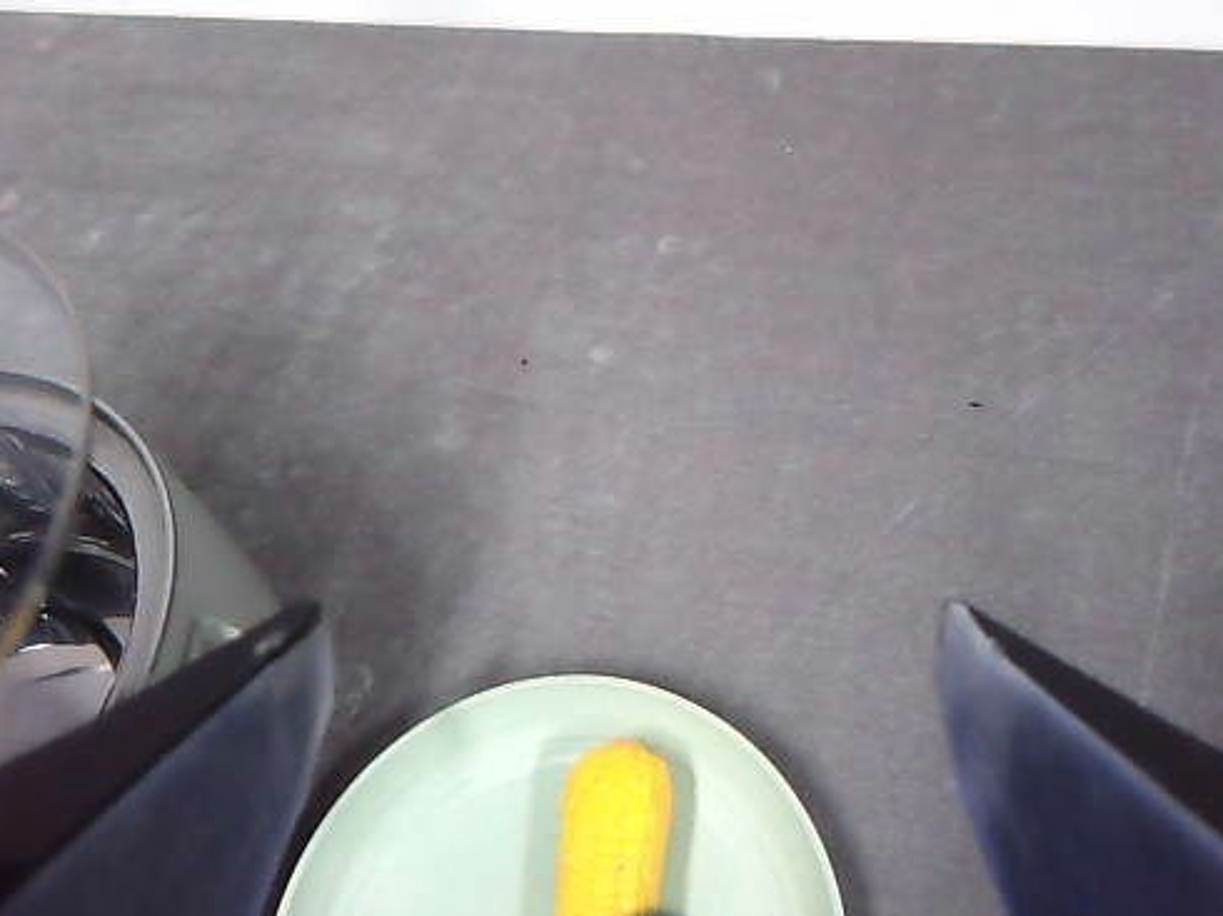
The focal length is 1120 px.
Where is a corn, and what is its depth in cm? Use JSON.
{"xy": [617, 789], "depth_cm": 39.3}
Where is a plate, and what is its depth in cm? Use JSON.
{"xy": [418, 907], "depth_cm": 41.1}
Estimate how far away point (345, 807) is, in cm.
41.5
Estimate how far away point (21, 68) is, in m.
0.79
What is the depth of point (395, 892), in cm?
41.4
